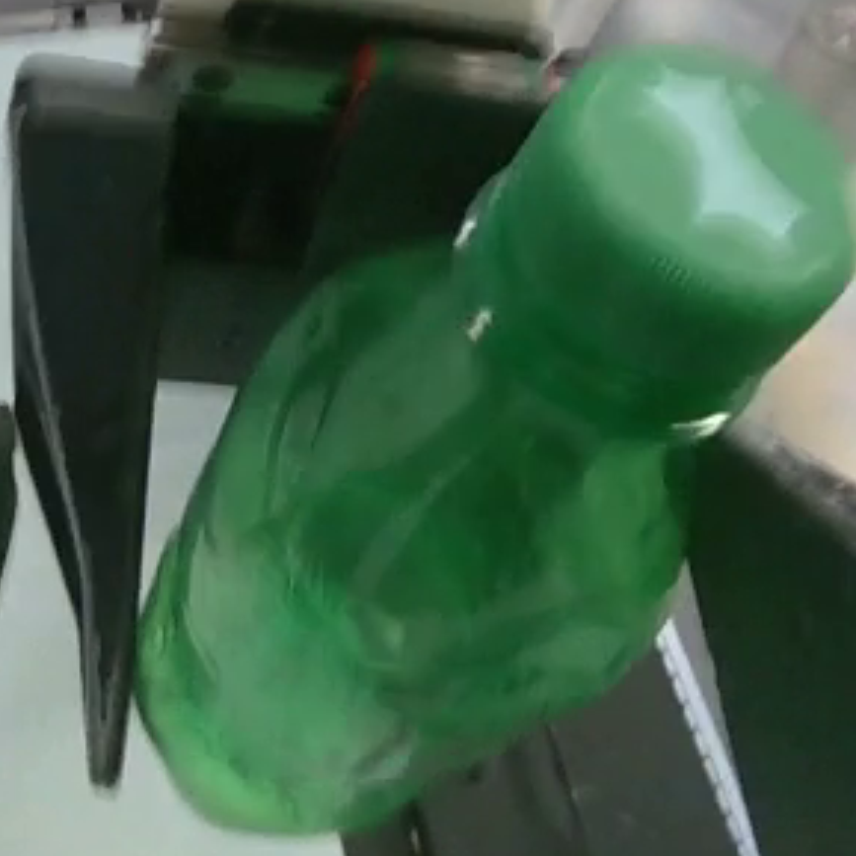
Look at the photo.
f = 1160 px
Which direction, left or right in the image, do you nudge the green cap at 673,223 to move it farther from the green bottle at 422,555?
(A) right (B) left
A
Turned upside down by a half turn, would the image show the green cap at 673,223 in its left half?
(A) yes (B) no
A
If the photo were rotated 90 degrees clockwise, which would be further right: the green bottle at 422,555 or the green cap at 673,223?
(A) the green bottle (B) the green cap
B
